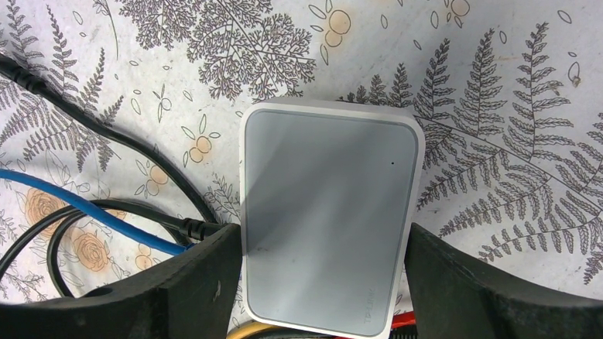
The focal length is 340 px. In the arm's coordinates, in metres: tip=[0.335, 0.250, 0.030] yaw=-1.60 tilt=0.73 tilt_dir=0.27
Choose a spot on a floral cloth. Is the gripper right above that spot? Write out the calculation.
Floral cloth: at (515, 75)
Spot straight below the gripper: (322, 230)
Gap right in the image ≈ 0.078 m
Gap up in the image ≈ 0.066 m
Image right, in the arm's axes = (cos(yaw), sin(yaw)) = (cos(-1.60), sin(-1.60)) = (-0.029, -1.000)
Image up, in the arm's axes = (-sin(yaw), cos(yaw)) = (1.000, -0.029)
Move = gap right × image right + gap up × image up = 0.078 × (-0.029, -1.000) + 0.066 × (1.000, -0.029) = (0.064, -0.080) m
Target = tip + move = (0.335, 0.250) + (0.064, -0.080) = (0.399, 0.170) m
Distance to move = √(0.064² + (-0.080)²) = 0.102 m
Lined up (within 0.02 m)? 0.102 ≥ 0.02, so no
